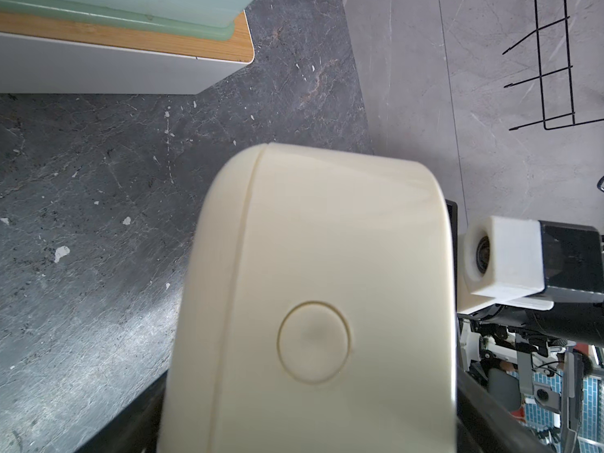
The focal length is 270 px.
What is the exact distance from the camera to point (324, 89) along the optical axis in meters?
0.518

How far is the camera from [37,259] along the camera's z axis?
0.216 m

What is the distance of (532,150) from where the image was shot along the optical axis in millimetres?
545

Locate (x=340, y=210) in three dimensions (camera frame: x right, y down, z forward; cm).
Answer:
(1.0, -0.4, 7.0)

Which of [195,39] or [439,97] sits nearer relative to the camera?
[195,39]

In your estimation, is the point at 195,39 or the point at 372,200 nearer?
the point at 372,200

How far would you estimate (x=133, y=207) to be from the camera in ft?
0.871

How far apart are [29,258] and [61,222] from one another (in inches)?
1.23

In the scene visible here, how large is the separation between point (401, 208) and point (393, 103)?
69.2 cm

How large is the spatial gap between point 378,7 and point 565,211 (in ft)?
1.917

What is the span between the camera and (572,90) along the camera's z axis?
1.562ft

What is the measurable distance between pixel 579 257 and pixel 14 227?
335 mm

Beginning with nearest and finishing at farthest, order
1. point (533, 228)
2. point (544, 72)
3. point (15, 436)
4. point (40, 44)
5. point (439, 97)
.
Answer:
1. point (533, 228)
2. point (40, 44)
3. point (15, 436)
4. point (544, 72)
5. point (439, 97)

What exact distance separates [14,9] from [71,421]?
0.264 meters

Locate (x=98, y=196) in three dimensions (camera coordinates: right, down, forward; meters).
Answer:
(-0.177, -0.024, 0.245)

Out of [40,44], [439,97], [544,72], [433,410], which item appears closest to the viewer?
[433,410]

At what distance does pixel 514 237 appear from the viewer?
0.364 feet

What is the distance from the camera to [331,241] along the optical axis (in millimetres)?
68

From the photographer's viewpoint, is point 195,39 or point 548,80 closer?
point 195,39

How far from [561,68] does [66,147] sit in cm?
73.9

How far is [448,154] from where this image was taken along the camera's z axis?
2.104ft

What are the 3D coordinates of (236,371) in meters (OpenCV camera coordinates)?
(-0.014, 0.030, 0.062)

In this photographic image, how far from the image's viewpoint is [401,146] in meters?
0.698
